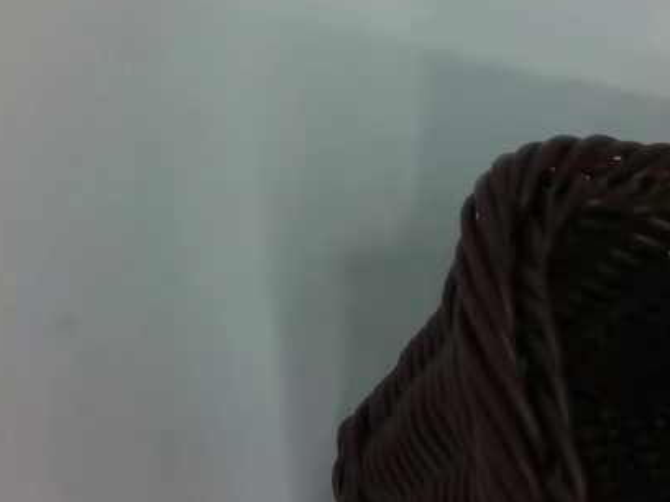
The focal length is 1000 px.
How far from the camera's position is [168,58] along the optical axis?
293mm

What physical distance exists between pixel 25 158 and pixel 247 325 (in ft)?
0.248

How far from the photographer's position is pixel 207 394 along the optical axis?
0.267 meters

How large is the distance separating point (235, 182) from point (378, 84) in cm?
6.0

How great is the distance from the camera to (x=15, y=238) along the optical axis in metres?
0.262

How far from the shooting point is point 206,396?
0.266 meters

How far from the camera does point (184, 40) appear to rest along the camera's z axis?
11.67 inches

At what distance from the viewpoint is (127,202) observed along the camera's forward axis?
10.81 inches

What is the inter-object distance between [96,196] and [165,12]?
0.063 m

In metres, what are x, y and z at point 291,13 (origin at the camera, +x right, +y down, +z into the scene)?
(-0.014, -0.074, 0.312)

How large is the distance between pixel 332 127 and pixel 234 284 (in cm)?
6.1

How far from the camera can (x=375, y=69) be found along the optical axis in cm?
31.6

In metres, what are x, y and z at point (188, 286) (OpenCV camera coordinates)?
(-0.040, 0.010, 0.273)

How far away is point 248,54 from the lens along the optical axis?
302 mm

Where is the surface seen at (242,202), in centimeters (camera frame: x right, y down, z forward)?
(-2.7, -1.4, 28.7)

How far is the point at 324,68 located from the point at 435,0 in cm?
5.1

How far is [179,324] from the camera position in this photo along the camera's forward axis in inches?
10.61
